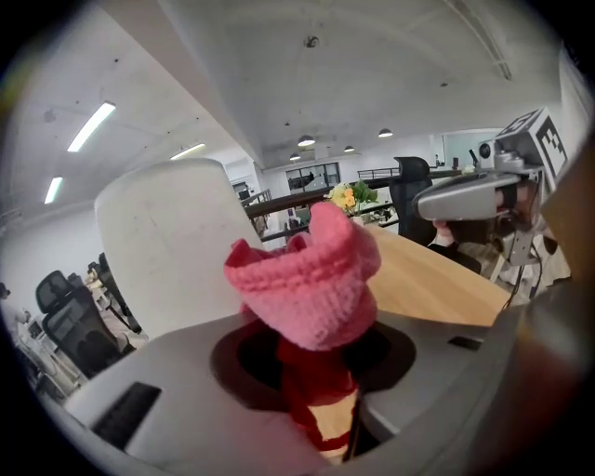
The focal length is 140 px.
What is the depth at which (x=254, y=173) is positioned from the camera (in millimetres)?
4408

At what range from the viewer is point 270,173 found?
6020 mm

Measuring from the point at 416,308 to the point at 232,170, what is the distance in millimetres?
5640

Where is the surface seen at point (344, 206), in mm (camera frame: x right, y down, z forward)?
(163, -126, 637)

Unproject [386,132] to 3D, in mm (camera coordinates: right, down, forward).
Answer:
(2472, -3275, 3614)

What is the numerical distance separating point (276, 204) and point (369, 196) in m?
0.543

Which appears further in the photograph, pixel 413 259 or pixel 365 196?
pixel 365 196

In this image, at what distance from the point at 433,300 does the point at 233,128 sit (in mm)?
2687

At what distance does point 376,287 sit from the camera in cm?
41.1

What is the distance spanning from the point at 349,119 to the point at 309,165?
256.8 cm

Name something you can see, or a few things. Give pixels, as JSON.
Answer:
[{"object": "cloth", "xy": [311, 278]}]

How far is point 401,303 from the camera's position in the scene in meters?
0.331

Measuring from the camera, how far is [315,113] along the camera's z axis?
3682 millimetres

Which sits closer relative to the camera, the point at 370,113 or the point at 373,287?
the point at 373,287

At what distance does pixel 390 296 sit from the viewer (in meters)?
0.367

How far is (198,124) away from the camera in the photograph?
2701 millimetres

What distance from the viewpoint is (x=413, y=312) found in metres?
0.293

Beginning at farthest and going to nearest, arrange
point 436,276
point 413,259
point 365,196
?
point 365,196
point 413,259
point 436,276
